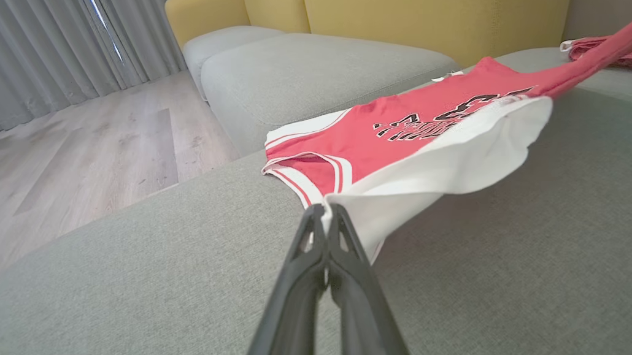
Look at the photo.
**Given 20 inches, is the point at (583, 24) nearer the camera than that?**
no

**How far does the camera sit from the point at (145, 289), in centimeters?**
25.1 centimeters

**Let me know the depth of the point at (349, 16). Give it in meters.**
1.219 meters

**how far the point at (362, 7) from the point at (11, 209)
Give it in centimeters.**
175.1 centimeters

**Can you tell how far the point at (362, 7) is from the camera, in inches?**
43.8 inches

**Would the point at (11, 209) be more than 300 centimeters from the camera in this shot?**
no

